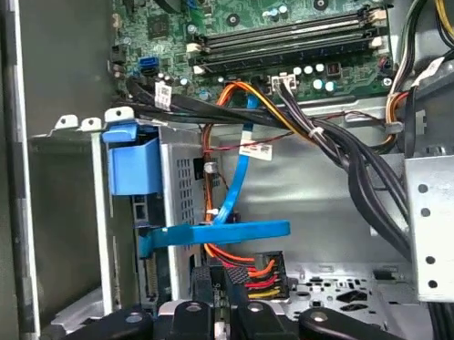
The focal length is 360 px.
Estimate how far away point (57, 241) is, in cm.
24.2
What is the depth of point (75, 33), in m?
0.284
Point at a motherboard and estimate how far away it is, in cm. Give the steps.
Pixel: (221, 4)
Edge pixels: (113, 11), (386, 11)
Size in the image = 386 − 113 = 273 px
True size ≈ 24.3 cm
Distance = focal length × true size / size in the image = 360 × 24.3 / 273 = 32.0 cm
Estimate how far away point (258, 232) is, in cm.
17.0
